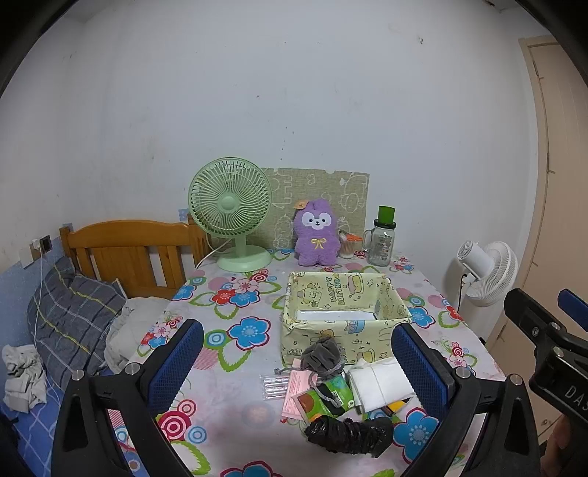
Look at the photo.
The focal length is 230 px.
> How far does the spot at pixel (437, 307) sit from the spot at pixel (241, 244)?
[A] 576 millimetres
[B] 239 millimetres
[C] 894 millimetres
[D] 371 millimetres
A
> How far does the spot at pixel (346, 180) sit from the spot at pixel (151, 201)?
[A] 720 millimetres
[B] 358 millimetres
A
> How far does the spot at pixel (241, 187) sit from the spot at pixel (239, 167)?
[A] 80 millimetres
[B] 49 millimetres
B
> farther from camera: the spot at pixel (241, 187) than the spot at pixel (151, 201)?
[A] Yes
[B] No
B
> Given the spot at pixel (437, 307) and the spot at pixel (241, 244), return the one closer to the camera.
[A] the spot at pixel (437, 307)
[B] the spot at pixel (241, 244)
A
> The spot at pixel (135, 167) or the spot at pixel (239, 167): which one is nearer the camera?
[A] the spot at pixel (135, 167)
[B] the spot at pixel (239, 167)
B
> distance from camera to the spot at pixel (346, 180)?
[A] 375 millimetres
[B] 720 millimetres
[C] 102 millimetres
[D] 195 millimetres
B
